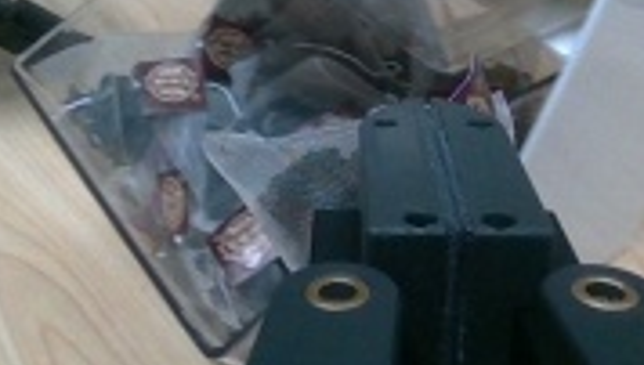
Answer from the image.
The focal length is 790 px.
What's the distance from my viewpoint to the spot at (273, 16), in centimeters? Depth: 25.4 centimeters.
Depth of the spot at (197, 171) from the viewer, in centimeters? About 23.6 centimeters from the camera.
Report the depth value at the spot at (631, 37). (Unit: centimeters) Somewhere near 19.5 centimeters.
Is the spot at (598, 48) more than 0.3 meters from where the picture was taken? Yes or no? no
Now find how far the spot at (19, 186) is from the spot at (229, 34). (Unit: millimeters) 120 millimeters
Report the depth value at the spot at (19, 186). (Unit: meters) About 0.317 meters from the camera.
